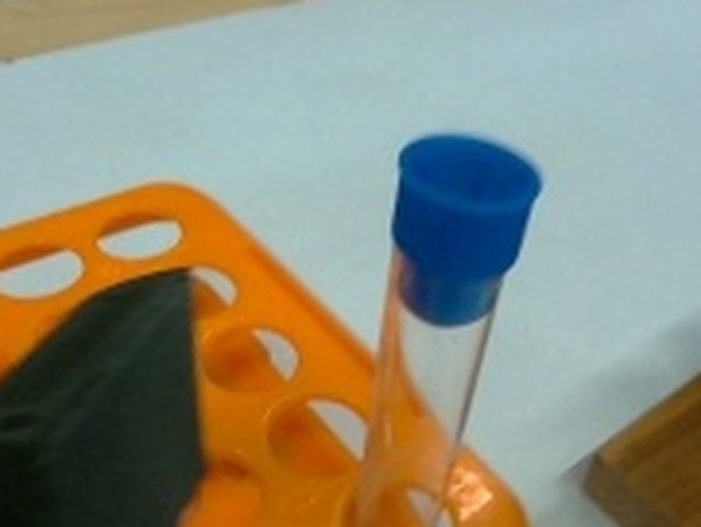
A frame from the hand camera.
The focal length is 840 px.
In the comparison between the point at (176,420) and the point at (211,114), the closer to the camera is the point at (176,420).
The depth of the point at (524,435) is 21 cm.
The distance between the camera and the blue-capped tube at (447,393) comes out to 11 cm.
Relative to the camera, the point at (226,370) sits at a depth of 16 cm.
